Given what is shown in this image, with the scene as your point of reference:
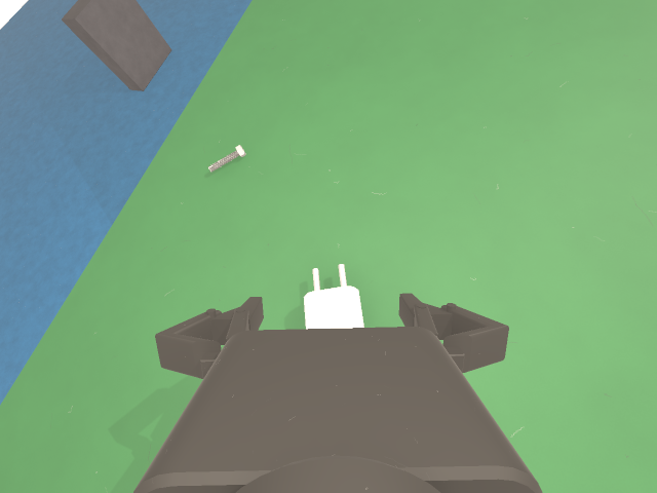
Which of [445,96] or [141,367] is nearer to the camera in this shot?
[141,367]

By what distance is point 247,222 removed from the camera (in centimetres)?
24.2

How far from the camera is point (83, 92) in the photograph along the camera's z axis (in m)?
2.07

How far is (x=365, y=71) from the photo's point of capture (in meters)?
0.28

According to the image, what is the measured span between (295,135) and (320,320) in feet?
0.59

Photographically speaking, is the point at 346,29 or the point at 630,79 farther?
the point at 346,29

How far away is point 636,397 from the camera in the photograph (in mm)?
147

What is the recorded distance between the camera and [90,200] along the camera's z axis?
1.62 metres

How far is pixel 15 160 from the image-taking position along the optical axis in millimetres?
1937

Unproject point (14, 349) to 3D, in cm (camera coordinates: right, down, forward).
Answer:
(-153.4, 50.5, 135.3)

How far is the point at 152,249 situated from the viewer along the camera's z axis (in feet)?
0.83

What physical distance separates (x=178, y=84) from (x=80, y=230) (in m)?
1.10

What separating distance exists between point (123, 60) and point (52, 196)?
963 mm

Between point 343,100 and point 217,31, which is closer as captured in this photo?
point 343,100

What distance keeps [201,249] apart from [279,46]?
9.94 inches

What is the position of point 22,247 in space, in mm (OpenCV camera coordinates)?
(-1779, 3, 1606)

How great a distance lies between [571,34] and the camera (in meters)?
0.24
